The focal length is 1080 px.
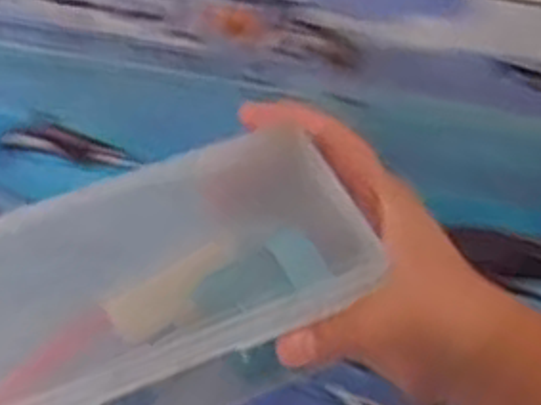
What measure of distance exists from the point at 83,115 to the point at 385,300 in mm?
300

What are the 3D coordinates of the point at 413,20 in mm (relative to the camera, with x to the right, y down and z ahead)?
(72, -92, 541)

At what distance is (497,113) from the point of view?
1.877 feet

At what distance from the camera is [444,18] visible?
53.4cm

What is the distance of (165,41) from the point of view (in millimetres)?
593

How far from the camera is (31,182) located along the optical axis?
716mm

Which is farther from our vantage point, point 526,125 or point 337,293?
point 526,125

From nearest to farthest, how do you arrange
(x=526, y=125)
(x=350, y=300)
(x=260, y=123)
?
(x=350, y=300)
(x=260, y=123)
(x=526, y=125)

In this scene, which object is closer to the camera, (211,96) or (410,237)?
(410,237)

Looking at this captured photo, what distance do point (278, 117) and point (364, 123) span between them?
149 mm

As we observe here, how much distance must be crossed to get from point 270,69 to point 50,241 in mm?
188

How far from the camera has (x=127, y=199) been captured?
452mm

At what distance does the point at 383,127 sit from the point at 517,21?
4.23 inches

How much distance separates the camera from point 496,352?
45.1 cm

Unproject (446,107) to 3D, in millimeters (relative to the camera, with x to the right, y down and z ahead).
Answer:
(95, -51, 579)

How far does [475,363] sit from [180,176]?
0.15 m

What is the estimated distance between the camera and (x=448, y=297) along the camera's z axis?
44.7 centimetres

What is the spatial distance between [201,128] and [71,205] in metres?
0.21

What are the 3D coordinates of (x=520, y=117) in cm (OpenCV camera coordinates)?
(13.4, -4.5, 57.0)

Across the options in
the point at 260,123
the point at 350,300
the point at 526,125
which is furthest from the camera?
the point at 526,125

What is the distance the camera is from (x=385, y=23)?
549mm

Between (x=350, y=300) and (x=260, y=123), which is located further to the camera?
(x=260, y=123)

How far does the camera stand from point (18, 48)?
0.63 meters
